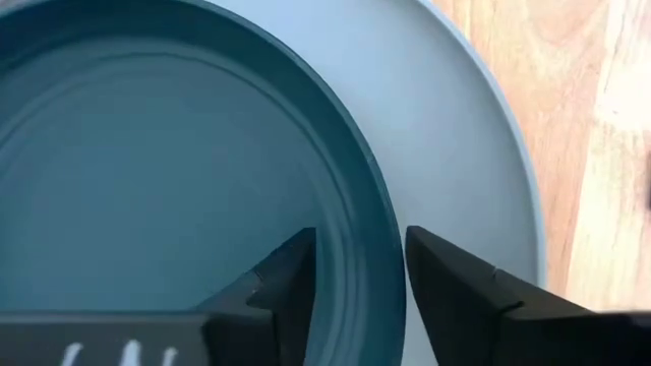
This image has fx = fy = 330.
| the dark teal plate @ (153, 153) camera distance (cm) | 14.0 |
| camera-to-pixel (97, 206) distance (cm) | 14.1 |
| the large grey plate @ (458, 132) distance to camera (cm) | 13.5 |
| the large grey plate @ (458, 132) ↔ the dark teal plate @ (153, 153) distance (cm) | 12.9 |
